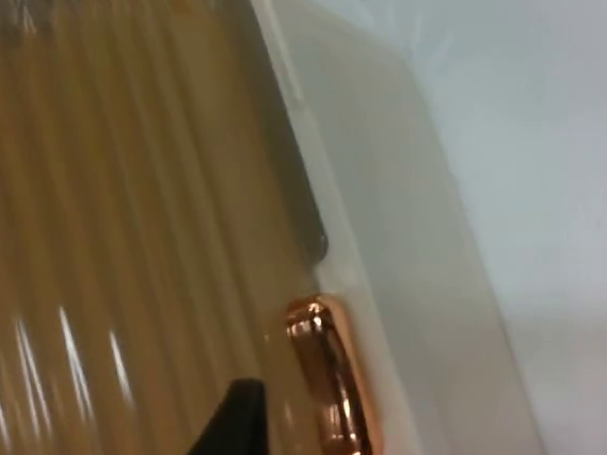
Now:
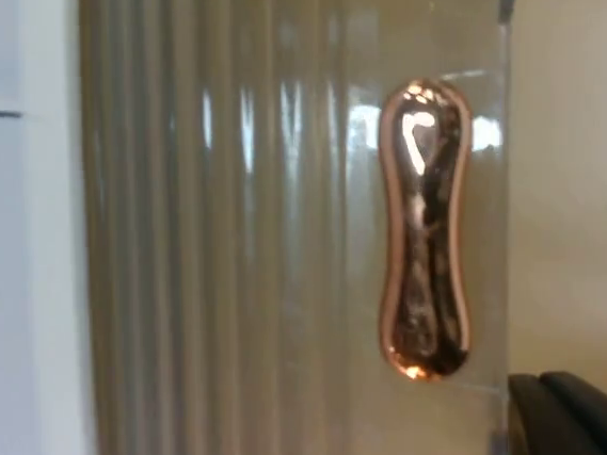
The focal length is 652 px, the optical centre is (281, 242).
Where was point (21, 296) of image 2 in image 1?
out of view
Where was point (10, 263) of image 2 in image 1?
out of view
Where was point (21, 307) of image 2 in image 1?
out of view
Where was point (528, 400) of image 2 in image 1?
on the gripper
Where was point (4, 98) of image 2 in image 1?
out of view
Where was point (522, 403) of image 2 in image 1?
on the gripper
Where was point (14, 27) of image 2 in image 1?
out of view
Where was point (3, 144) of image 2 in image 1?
out of view
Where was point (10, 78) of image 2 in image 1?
out of view
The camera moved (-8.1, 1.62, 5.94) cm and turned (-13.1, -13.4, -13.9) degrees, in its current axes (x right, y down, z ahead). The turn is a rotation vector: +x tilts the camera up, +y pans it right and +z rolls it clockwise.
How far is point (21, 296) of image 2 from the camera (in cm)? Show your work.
In image 1: out of view, so can't triangulate
Depth by eye ≈ 40.0 cm
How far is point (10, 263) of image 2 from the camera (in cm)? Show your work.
In image 1: out of view, so can't triangulate
Depth by eye ≈ 39.0 cm
